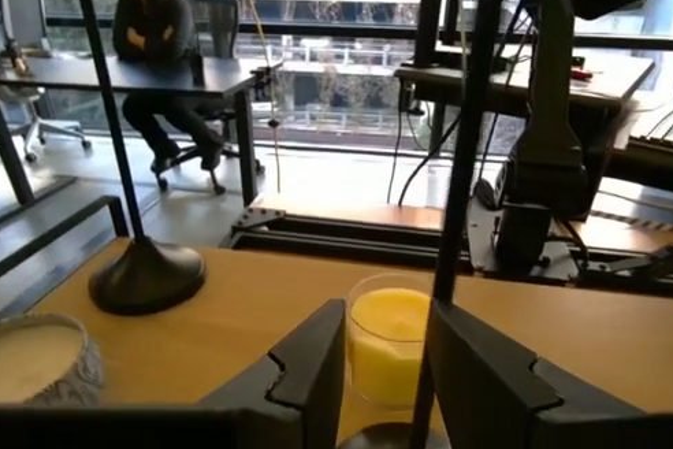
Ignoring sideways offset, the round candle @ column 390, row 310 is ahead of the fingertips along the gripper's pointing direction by 8.6 cm.
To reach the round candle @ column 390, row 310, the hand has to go right.
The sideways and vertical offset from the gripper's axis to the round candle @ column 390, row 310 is 1.1 cm right and 4.5 cm down.
